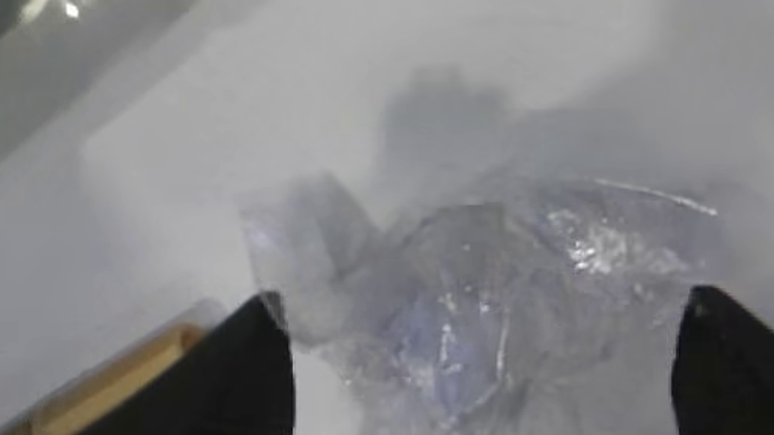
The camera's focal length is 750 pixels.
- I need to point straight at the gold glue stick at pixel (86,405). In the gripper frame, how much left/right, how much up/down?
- It's 7.3 cm to the left and 2.7 cm down in the gripper's frame.
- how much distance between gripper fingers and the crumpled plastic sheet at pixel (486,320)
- My estimate: 0.6 cm.
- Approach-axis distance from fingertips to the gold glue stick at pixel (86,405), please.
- 1.1 cm more.
